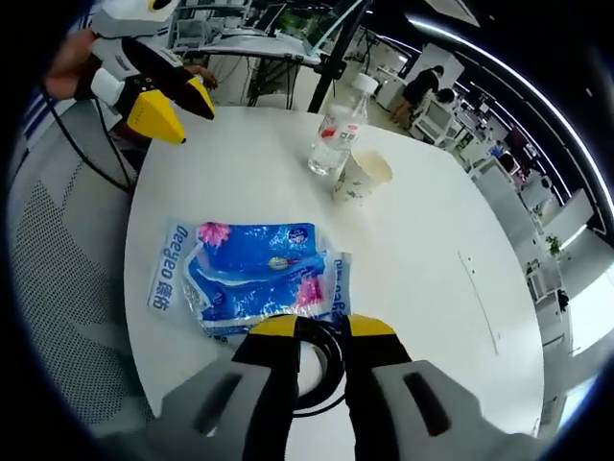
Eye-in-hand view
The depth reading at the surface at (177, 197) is 8.5 inches.
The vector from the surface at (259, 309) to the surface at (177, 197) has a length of 6.9 inches.
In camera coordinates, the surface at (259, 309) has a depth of 6.7 inches.
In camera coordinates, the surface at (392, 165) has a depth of 18.1 inches.
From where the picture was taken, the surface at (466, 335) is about 9.9 inches away.
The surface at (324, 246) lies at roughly 10.1 inches from the camera.
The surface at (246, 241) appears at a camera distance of 7.9 inches.
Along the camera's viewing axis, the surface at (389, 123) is 116.8 inches out.
